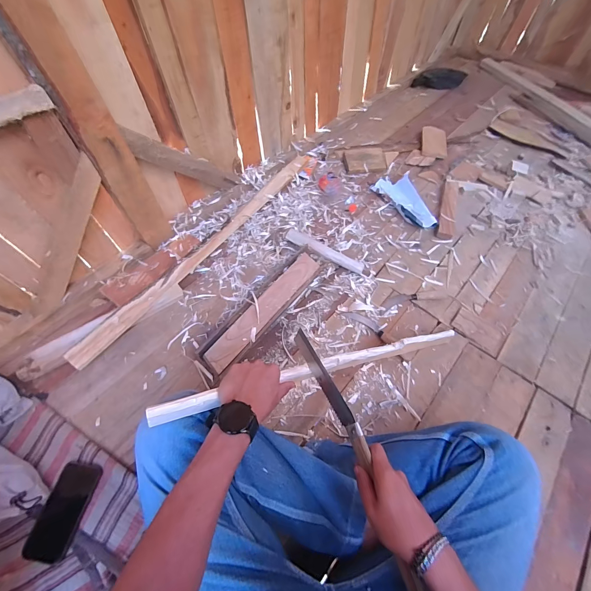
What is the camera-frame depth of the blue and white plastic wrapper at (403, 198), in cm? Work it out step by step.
Edge pixels: (381, 178), (435, 226)
Actual size parallel to the image plane: about 25.3 cm
Size in pixels = sqrt((435 - 381)^2 + (226 - 178)^2) = 72 px
Focal length: about 300 px
Depth = focal length * actual size / size in pixels = 300 * 25.3 / 72 = 105.4 cm
